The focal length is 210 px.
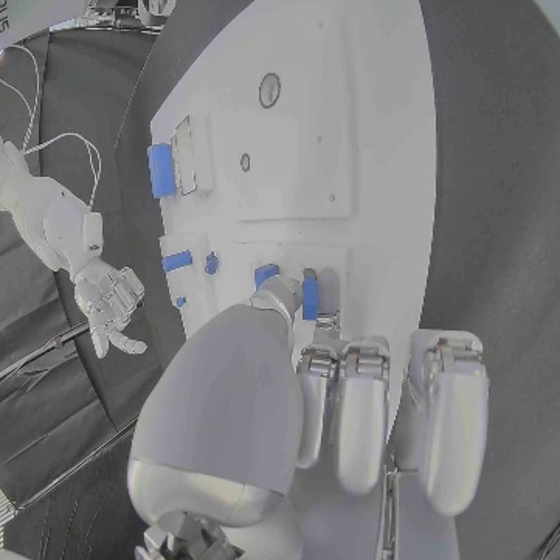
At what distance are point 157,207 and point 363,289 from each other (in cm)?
37.7

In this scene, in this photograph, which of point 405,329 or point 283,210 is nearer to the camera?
point 405,329

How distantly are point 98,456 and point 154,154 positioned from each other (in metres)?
1.242

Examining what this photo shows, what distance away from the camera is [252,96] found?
15.2 cm

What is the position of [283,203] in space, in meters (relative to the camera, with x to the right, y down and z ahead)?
(0.002, -0.045, 0.154)

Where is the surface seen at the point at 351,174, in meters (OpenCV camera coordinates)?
(0.043, -0.052, 0.120)

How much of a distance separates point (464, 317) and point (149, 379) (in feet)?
4.528

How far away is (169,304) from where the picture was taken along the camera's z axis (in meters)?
0.424

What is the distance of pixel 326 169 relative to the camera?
0.417 feet

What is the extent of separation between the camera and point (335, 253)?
137 mm

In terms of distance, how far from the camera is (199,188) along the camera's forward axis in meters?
0.208

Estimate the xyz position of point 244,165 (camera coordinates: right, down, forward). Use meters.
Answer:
(-0.030, -0.079, 0.171)

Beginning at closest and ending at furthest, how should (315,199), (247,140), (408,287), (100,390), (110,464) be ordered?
(408,287), (315,199), (247,140), (110,464), (100,390)

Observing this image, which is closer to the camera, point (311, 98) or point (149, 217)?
point (311, 98)

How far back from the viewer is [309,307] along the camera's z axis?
13.7 centimetres

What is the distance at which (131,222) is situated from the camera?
0.530 m

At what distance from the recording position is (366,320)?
13.7 cm

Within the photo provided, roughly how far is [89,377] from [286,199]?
124.0 centimetres

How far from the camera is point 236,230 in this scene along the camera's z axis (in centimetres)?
20.7

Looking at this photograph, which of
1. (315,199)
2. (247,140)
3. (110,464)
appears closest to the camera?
(315,199)

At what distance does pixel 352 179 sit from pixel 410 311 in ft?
0.240

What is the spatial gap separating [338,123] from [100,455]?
4.568ft

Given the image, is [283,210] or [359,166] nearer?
[359,166]
